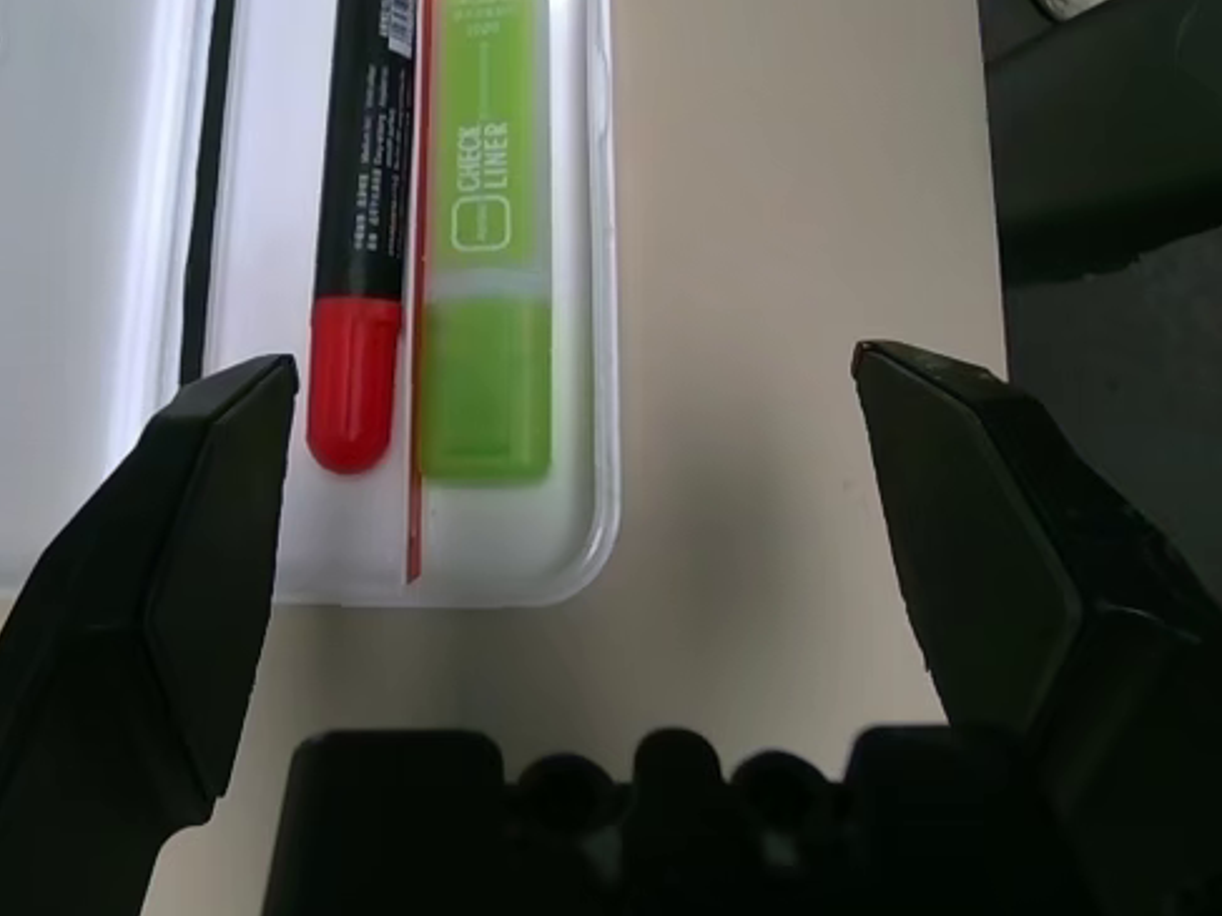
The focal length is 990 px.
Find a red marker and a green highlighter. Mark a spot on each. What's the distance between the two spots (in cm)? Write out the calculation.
Red marker: pixel (360, 279), depth ≈ 19.0 cm
Green highlighter: pixel (488, 279), depth ≈ 18.9 cm
Offset in the image plane ≈ 2.5 cm
Depth offset = 19.0 - 18.9 = 0.1 cm
Total distance = √(offset in the image plane² + depth offset²) = √(2.5² + 0.1²) = 2.5 cm
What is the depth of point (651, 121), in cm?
20.9
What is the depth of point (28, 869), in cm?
6.7
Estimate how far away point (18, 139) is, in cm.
17.4
